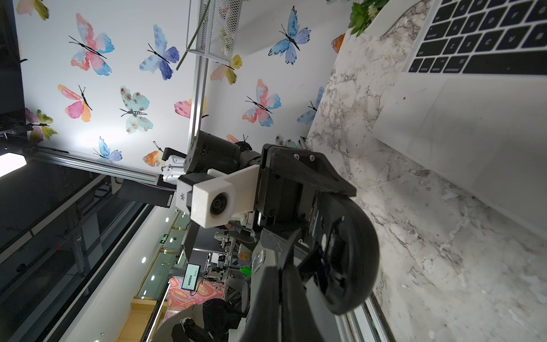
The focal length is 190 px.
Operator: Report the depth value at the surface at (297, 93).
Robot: Approximately 26.2 inches.
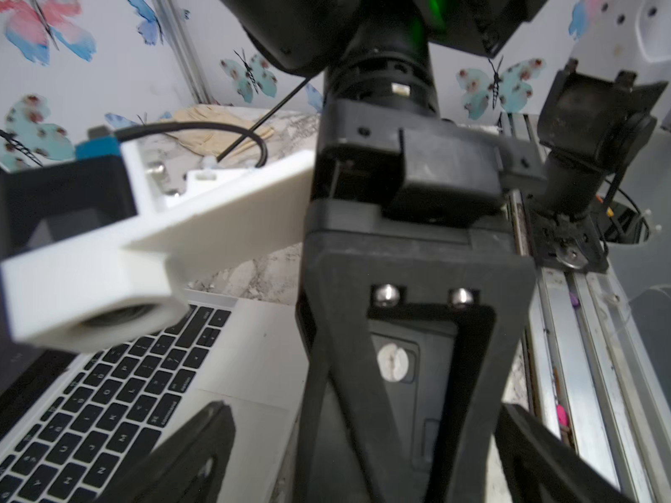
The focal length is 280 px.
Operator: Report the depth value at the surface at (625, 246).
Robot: Approximately 11.5 inches.
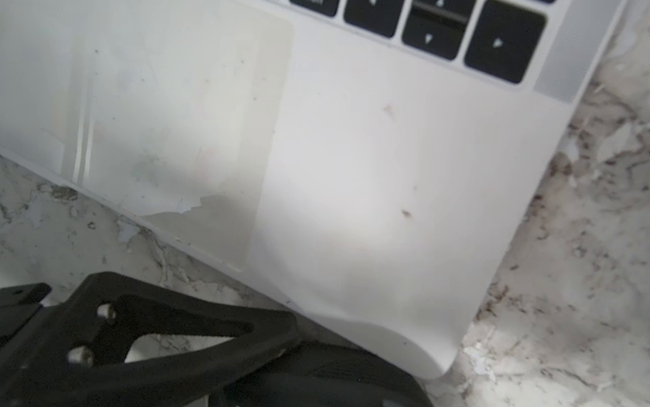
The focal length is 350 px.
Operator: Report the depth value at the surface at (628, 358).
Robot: Approximately 3.8 inches.
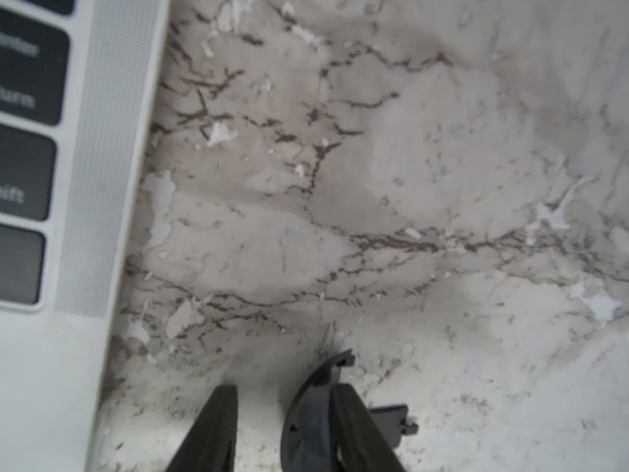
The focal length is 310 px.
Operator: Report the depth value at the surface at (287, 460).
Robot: Approximately 3.9 inches.
